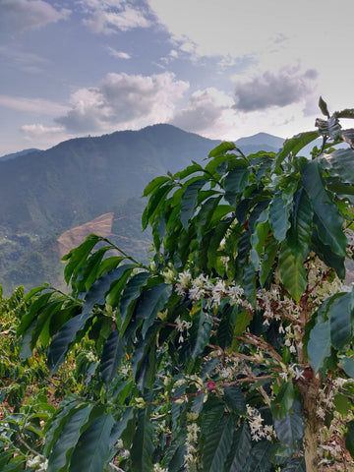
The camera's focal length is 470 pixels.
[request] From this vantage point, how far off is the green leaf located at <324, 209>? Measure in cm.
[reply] 70.0 cm
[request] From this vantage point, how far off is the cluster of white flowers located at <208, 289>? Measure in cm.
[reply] 91.2 cm
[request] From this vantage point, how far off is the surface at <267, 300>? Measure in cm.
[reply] 93.5 cm
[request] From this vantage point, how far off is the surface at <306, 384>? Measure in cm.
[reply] 98.8 cm
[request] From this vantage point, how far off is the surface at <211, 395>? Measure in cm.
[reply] 101.3 cm
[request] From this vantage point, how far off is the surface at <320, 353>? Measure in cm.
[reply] 67.7 cm
